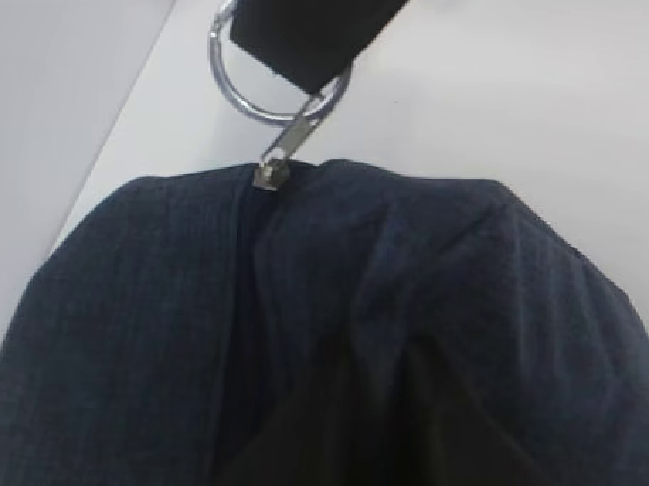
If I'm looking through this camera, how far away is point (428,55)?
35.0 centimetres.
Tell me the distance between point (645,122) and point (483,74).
7.9 centimetres.
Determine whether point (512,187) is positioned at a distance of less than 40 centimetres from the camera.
Yes.
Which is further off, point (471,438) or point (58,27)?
Point (58,27).
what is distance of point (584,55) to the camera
31.3 centimetres.
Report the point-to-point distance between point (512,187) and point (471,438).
24.0 centimetres.
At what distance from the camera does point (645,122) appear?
29.2 centimetres.
